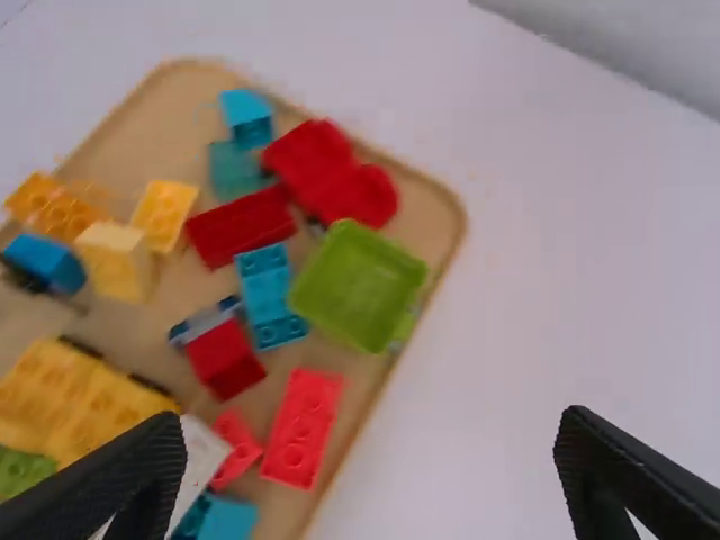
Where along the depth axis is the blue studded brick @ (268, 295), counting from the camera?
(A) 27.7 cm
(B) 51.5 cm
A
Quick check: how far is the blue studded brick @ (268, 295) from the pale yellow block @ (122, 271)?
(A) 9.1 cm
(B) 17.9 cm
A
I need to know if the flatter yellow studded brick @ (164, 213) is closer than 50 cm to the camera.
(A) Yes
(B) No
A
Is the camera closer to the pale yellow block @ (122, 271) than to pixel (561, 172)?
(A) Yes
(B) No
A
